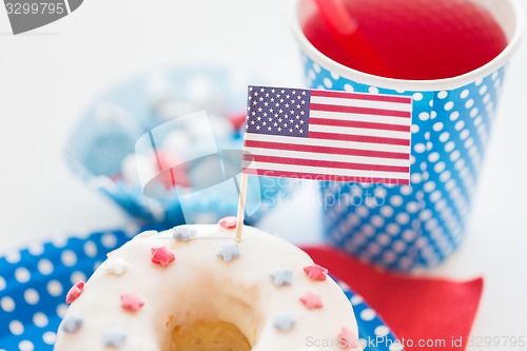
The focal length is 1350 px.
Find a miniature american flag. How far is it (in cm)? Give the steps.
Location: (327, 135)
Edges: (247, 129), (409, 141)
Size in the image = sqrt((409 - 247)^2 + (141 - 129)^2) = 162 px
Real size: about 4.2 cm
Depth = focal length * real size / size in the image = 1350 * 4.2 / 162 = 35.0 cm
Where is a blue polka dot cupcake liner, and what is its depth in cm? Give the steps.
Location: (150, 112)
Edges: (72, 131), (295, 186)
Size in the image = sqrt((295 - 72)^2 + (186 - 131)^2) = 230 px
Real size: about 7.5 cm
Depth = focal length * real size / size in the image = 1350 * 7.5 / 230 = 44.0 cm
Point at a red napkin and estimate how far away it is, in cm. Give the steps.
Location: (410, 301)
Edges: (303, 249), (469, 329)
Size in the image = sqrt((469 - 303)^2 + (329 - 249)^2) = 184 px
Real size: about 5.6 cm
Depth = focal length * real size / size in the image = 1350 * 5.6 / 184 = 41.1 cm
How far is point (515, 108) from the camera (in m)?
0.464
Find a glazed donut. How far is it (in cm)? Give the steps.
Location: (207, 297)
Edges: (67, 297), (344, 295)
Size in the image = sqrt((344 - 67)^2 + (297 - 295)^2) = 277 px
Real size: about 7.1 cm
Depth = focal length * real size / size in the image = 1350 * 7.1 / 277 = 34.6 cm
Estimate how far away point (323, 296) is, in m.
0.346
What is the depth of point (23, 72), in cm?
47.7
